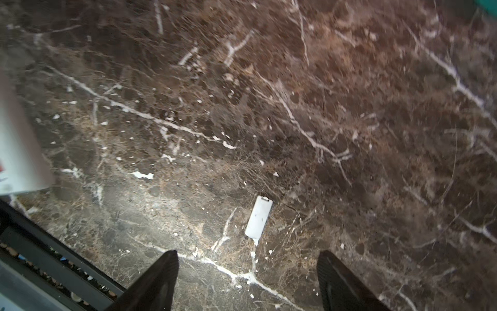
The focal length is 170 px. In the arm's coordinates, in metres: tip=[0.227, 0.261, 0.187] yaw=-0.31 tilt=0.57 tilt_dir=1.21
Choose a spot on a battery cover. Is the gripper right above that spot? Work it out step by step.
Battery cover: pixel (259, 220)
Spot straight below the gripper: (240, 207)
Offset right in the image ≈ 0.029 m
Offset up in the image ≈ -0.017 m
Image right, in the arm's axes = (cos(yaw), sin(yaw)) = (cos(-0.31), sin(-0.31)) = (0.952, -0.305)
Image up, in the arm's axes = (-sin(yaw), cos(yaw)) = (0.305, 0.952)
Move = offset right · image right + offset up · image up = 0.029 · (0.952, -0.305) + (-0.017) · (0.305, 0.952) = (0.022, -0.025) m
New position = tip + move = (0.227, 0.261) + (0.022, -0.025) = (0.249, 0.236) m
Distance to move = √(0.022² + (-0.025)²) = 0.033 m
Lined up (within 0.02 m)? 0.033 ≥ 0.02, so no
